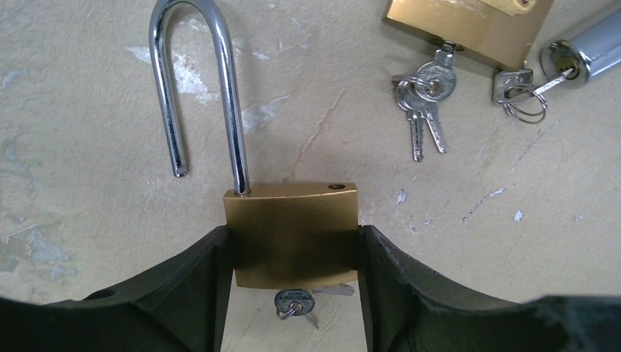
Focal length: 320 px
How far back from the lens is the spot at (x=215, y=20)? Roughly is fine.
137 millimeters
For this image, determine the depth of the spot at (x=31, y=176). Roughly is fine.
154 millimeters
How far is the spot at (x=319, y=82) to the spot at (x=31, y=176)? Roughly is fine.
149 millimeters
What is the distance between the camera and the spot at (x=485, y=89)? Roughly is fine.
154 millimeters
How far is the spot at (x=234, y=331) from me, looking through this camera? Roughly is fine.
192 millimeters
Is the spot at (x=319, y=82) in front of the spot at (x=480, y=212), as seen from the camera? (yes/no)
yes
